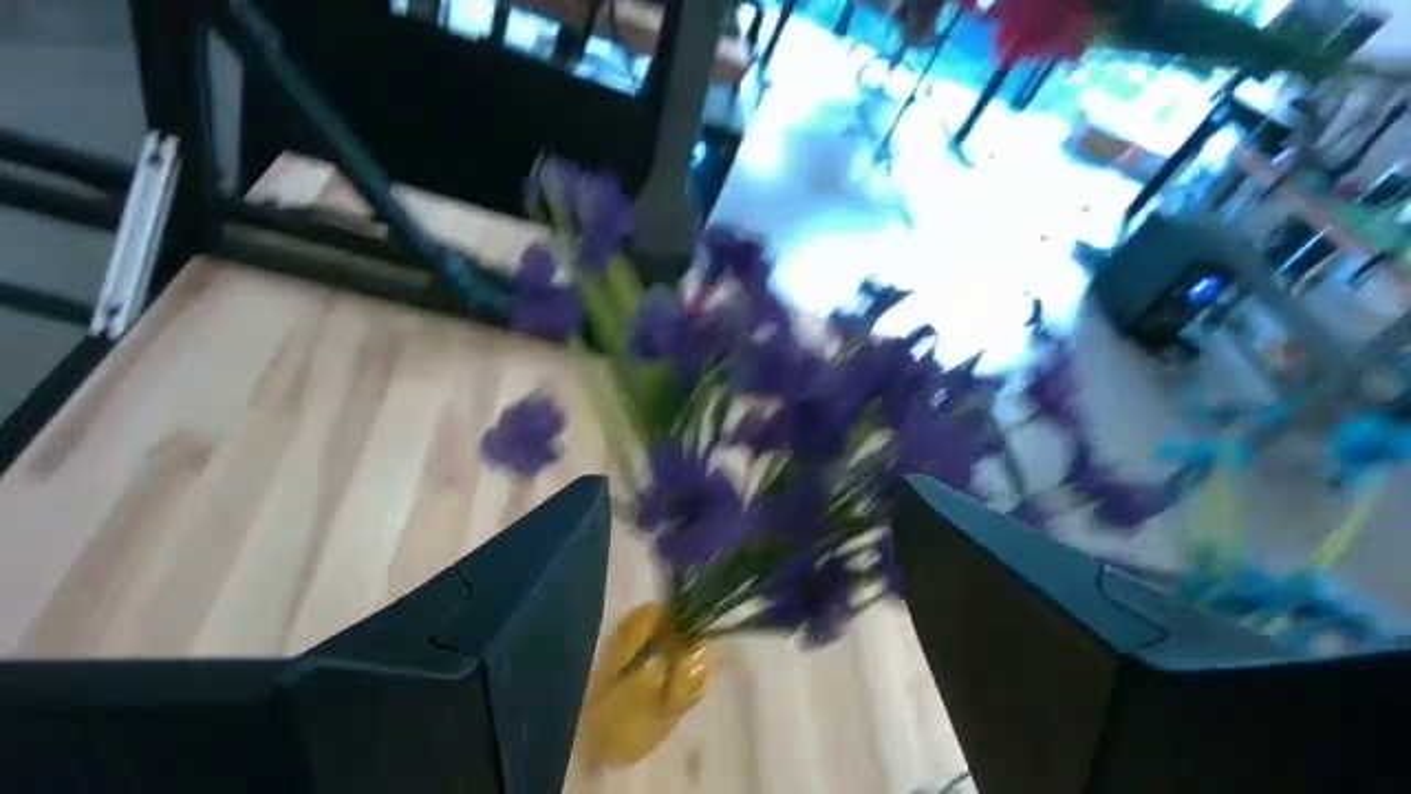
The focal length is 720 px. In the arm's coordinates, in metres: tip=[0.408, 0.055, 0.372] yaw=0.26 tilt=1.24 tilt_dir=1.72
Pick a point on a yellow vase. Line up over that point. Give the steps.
Yellow vase: at (649, 680)
Spot straight below the gripper: below the image
Error right in the image ≈ 0.057 m
Error up in the image ≈ 0.126 m
Image right, in the arm's axes = (cos(yaw), sin(yaw)) = (cos(0.26), sin(0.26)) = (0.966, 0.257)
Image up, in the arm's axes = (-sin(yaw), cos(yaw)) = (-0.257, 0.966)
Move = error right × image right + error up × image up = 0.057 × (0.966, 0.257) + 0.126 × (-0.257, 0.966) = (0.023, 0.136) m
New position = tip + move = (0.408, 0.055) + (0.023, 0.136) = (0.431, 0.191) m
Length of the move = √(0.023² + 0.136²) = 0.138 m
Lined up before the move (within 0.02 m)? 0.138 ≥ 0.02, so no
